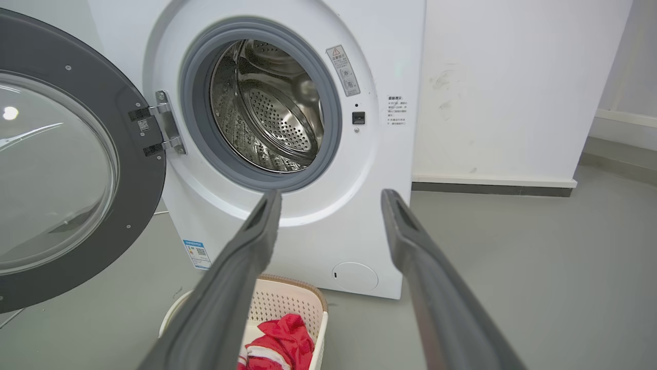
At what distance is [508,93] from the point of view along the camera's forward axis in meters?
0.861

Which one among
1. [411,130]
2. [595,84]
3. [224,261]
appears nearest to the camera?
[224,261]

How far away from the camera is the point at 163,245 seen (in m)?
0.932

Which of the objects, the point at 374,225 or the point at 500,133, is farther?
the point at 500,133

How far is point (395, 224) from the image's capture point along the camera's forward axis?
3.55 inches

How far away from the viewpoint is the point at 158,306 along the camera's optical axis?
2.298ft

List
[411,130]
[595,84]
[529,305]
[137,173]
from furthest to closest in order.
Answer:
[595,84] → [529,305] → [137,173] → [411,130]

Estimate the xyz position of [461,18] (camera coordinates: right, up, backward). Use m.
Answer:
(0.437, 0.530, -0.795)

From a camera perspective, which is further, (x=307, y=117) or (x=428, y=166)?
(x=428, y=166)

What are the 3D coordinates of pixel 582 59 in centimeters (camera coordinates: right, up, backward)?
(82.6, 39.5, -76.4)

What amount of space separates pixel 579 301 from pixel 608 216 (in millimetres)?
484

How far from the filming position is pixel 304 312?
22.56 inches

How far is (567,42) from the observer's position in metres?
0.755

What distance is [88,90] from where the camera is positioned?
41.1 centimetres

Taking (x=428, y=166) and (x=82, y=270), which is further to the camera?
(x=428, y=166)

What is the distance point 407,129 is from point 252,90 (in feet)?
1.973

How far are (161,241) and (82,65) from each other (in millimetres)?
732

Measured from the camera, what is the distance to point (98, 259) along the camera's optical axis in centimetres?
47.6

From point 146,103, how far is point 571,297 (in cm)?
109.4

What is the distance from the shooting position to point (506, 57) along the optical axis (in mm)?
814

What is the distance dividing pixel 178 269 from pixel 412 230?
0.933 metres

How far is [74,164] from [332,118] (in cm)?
45.1

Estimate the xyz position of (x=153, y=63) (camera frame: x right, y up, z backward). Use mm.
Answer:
(-342, 237, -493)
